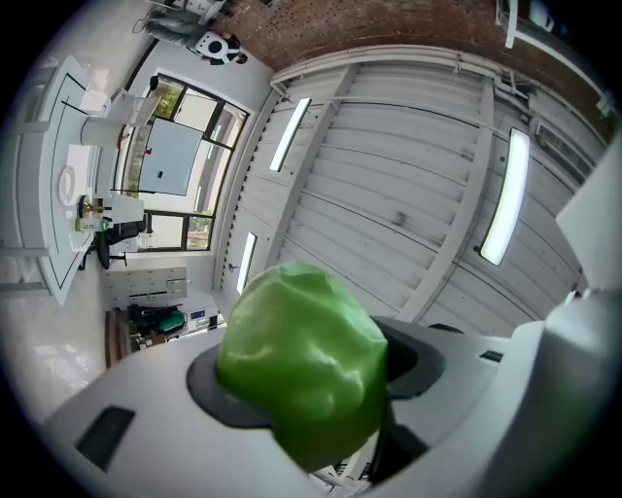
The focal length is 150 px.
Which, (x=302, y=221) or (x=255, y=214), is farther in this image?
(x=255, y=214)

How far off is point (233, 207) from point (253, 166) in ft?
3.461

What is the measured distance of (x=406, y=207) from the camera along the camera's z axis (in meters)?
1.324

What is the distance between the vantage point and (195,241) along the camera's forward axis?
10.360ft

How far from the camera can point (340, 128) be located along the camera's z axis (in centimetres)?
167.8

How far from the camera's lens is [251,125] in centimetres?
256.5

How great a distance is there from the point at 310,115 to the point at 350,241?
2204 millimetres

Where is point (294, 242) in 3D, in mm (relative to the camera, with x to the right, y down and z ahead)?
(-261, -80, 2174)

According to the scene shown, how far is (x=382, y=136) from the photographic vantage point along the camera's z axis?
4.559 feet

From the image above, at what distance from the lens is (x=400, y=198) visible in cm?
135.1

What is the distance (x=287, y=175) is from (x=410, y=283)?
7.559 ft

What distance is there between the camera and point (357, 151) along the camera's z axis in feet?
5.179

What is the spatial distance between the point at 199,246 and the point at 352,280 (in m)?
3.800

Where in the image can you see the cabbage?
(301, 355)

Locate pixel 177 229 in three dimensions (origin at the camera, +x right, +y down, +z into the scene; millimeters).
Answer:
(-3117, -439, 2667)

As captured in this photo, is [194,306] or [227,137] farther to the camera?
[194,306]

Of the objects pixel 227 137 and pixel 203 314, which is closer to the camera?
pixel 227 137

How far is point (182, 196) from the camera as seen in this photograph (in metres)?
2.508
